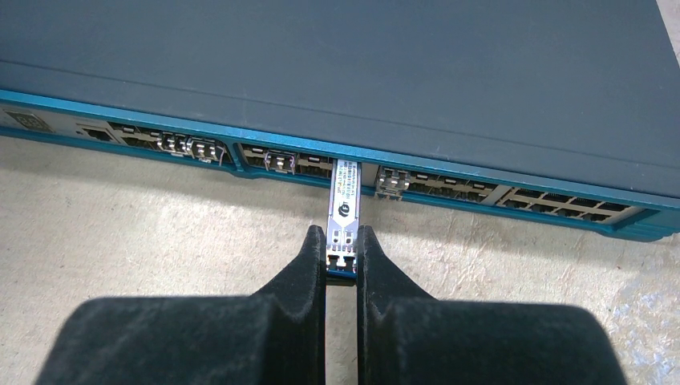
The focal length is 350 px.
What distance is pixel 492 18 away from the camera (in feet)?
0.65

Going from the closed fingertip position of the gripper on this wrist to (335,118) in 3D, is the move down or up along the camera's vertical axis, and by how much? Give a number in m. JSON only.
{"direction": "up", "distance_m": 0.063}

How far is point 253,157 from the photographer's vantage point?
173mm

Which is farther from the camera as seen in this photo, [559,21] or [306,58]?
[559,21]

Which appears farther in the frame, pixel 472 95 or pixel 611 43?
pixel 611 43

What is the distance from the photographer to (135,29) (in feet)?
0.58

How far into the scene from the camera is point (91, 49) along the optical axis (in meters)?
0.17

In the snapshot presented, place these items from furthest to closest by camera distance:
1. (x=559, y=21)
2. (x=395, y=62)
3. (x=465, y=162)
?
1. (x=559, y=21)
2. (x=395, y=62)
3. (x=465, y=162)

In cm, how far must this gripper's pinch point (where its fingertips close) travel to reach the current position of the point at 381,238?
4.2

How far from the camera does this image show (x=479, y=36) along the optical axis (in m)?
0.19

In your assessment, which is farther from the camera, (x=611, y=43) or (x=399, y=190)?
(x=611, y=43)

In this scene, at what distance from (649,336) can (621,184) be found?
0.08 metres

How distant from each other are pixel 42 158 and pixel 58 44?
0.06 metres

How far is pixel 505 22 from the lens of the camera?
0.20 m

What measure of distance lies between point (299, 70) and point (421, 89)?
62 millimetres

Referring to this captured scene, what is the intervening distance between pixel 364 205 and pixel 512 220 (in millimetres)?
83

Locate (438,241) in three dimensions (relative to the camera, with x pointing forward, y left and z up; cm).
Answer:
(18.6, -4.9, -2.4)

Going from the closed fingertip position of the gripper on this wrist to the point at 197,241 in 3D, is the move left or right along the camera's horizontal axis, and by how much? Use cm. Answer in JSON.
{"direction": "left", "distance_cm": 7.4}

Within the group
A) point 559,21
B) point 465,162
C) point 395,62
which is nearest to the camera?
point 465,162

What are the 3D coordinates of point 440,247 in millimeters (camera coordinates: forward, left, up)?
(185, -50, -27)

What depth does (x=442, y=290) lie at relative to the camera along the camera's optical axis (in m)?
0.17

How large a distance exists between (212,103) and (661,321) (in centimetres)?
24.7

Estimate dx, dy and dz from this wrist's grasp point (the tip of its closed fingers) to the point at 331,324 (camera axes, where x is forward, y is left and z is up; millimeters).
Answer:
(17, 5, -34)

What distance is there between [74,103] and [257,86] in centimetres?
8.2

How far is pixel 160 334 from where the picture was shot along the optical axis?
3.3 cm

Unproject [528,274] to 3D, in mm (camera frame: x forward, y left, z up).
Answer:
(181, -95, -41)

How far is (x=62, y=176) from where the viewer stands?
0.19 metres
